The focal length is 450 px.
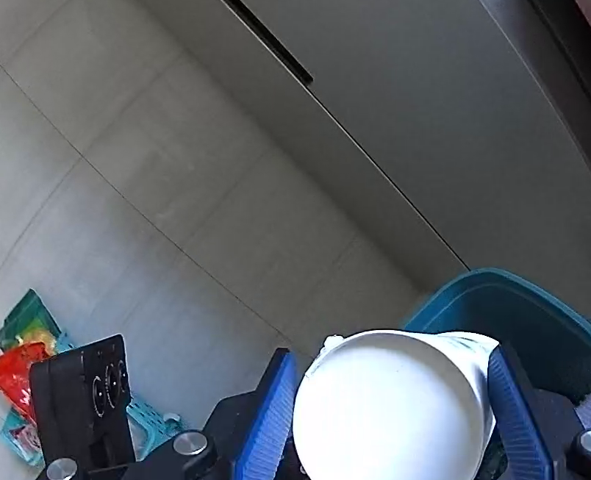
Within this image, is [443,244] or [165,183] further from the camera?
[165,183]

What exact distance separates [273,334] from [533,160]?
87.2 cm

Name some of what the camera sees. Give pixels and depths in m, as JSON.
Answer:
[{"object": "paper cup", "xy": [395, 436], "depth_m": 0.109}, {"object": "blue bin", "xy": [505, 312], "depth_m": 0.326}]

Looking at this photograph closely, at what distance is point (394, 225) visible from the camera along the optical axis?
1146 mm

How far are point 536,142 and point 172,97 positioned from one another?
0.941m

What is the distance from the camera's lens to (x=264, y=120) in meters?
1.189

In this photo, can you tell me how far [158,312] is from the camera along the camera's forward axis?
115.6 cm

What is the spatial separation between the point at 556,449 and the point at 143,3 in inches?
53.30

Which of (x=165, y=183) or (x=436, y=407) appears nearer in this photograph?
(x=436, y=407)

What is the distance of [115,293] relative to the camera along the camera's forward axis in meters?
1.127

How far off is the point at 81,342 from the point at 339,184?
80.8 cm

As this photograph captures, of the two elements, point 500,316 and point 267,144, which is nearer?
point 500,316

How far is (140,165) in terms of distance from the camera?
3.744ft

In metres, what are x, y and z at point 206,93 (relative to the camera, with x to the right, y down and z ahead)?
(-0.258, -0.397, 1.191)

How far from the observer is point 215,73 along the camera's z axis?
1167mm

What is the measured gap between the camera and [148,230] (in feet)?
3.770

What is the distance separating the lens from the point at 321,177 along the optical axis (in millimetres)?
1240

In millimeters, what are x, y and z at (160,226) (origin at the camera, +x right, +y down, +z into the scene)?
(-358, -37, 1159)
